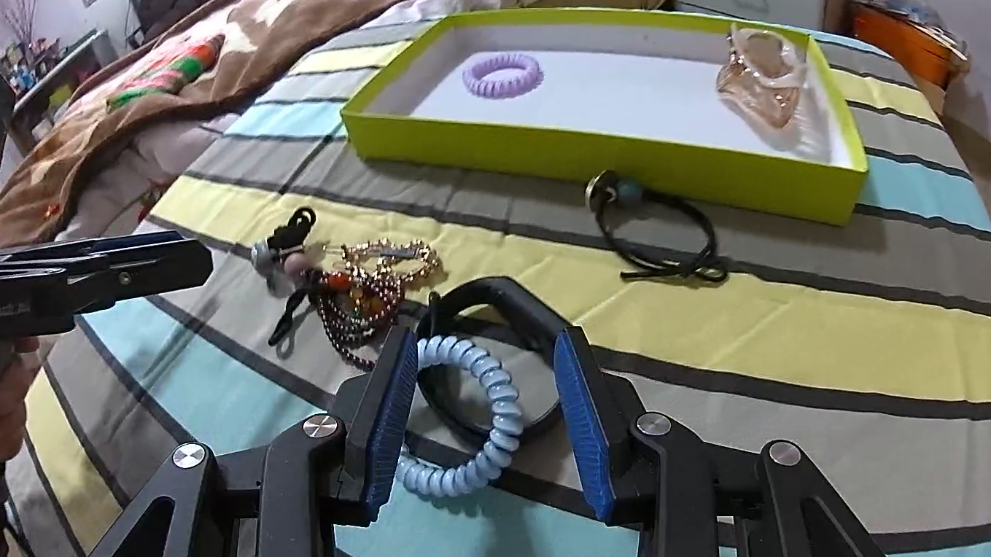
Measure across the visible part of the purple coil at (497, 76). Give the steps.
Actual span ~ 5.1 cm
Edge pixels: (465, 85), (539, 67)
Apparent span = sqrt((539 - 465)**2 + (85 - 67)**2) = 76 px
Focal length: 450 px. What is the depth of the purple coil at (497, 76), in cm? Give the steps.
Depth = focal length * actual span / apparent span = 450 * 5.1 / 76 = 30.2 cm
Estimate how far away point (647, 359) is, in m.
0.147
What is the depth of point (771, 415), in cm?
11.9
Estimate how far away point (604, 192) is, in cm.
18.9
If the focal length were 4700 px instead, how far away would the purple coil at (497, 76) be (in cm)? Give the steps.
Depth = focal length * actual span / apparent span = 4700 * 5.1 / 76 = 315.4 cm
